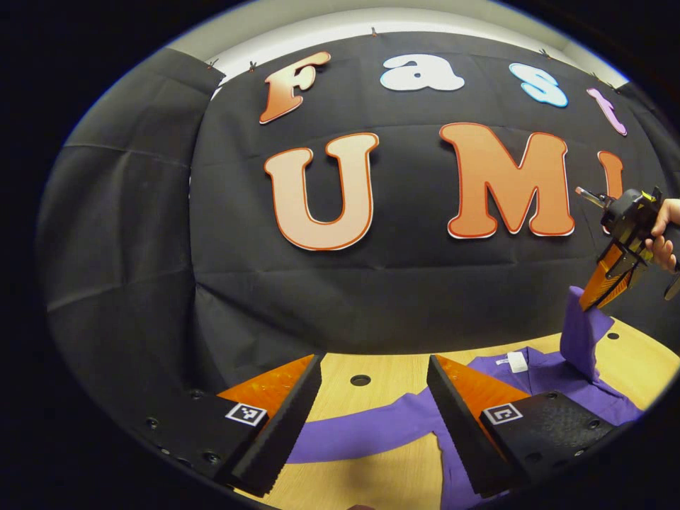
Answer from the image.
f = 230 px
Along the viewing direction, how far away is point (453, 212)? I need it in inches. 18.9 in
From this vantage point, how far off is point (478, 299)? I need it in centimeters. 52.9 cm
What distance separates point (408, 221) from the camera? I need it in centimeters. 52.3 cm
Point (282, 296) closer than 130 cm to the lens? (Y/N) Y
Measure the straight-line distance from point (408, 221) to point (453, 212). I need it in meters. 0.114 m
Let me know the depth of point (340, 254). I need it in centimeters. 60.5 cm
